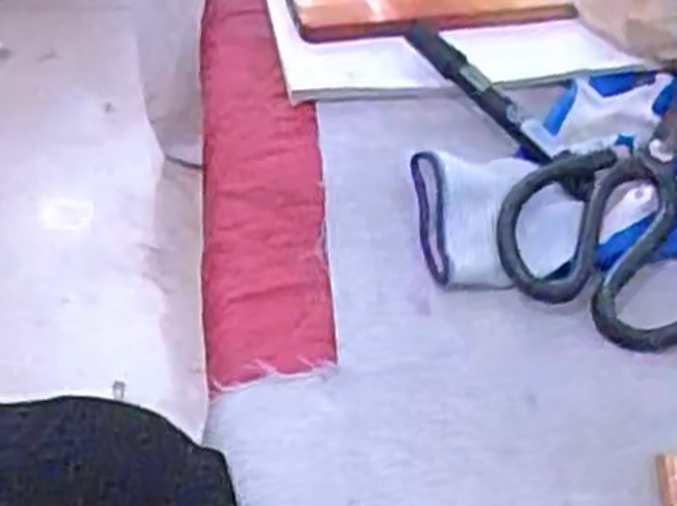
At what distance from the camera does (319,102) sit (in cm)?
53.9

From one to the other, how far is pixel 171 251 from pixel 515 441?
0.73 metres

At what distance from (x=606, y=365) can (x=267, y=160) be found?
182 mm

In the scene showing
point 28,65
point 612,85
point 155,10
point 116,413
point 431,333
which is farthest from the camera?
point 28,65

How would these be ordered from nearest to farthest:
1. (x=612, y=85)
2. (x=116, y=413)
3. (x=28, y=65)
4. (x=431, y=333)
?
(x=116, y=413)
(x=431, y=333)
(x=612, y=85)
(x=28, y=65)

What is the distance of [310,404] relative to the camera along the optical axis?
42.2cm

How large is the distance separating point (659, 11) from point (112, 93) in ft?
2.60

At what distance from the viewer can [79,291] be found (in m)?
1.12

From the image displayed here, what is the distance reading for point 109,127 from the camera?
4.020ft

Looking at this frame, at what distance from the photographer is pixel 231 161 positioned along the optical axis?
1.706 feet

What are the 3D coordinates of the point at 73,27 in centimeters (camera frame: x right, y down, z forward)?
(-31.4, -26.8, 127.9)

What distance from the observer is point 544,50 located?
0.56 meters

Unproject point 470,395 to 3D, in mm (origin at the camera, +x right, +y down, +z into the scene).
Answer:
(52, 56, 429)

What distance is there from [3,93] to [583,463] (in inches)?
38.38

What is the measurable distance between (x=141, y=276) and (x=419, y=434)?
0.72m

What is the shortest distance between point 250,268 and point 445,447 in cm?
12.1

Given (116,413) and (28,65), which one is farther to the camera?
(28,65)

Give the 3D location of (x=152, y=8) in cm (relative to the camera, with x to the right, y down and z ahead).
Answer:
(-19.7, -25.9, 114.1)

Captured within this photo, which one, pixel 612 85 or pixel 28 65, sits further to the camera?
pixel 28 65

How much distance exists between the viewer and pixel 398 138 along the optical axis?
20.62 inches

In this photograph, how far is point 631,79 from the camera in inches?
21.54

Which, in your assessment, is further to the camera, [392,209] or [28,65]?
[28,65]

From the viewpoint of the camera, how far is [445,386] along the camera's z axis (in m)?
0.43
